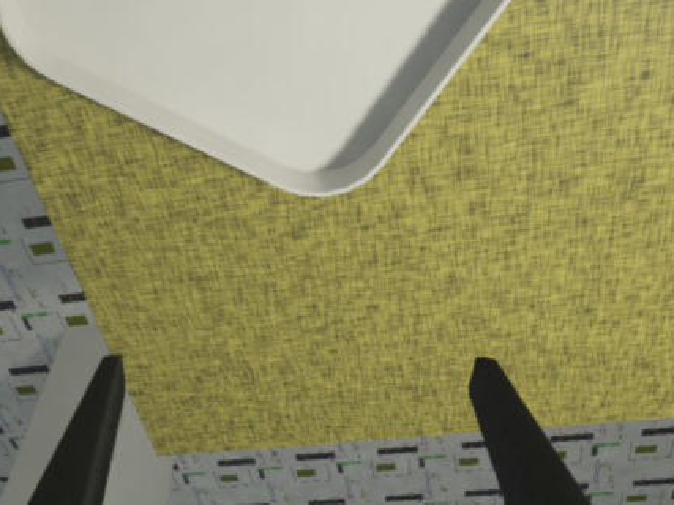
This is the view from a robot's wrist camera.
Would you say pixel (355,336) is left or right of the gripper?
right

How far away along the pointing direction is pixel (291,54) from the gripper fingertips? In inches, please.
12.0 inches

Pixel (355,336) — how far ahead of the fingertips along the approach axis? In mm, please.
313 millimeters

